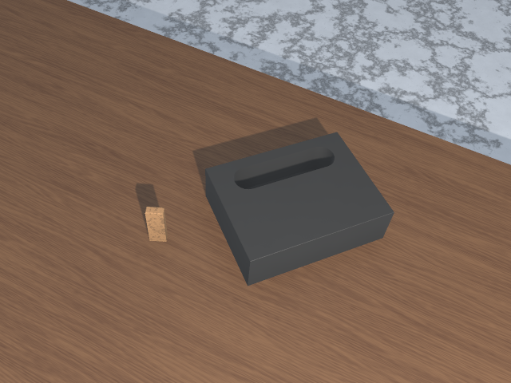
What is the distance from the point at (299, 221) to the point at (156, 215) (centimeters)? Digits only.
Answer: 16.8
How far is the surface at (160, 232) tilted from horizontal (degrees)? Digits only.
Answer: 90
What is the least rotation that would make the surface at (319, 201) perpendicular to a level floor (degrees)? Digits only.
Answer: 90
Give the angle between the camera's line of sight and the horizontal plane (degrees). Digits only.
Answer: 52
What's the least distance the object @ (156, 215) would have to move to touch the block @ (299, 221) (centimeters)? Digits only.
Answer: 6.7
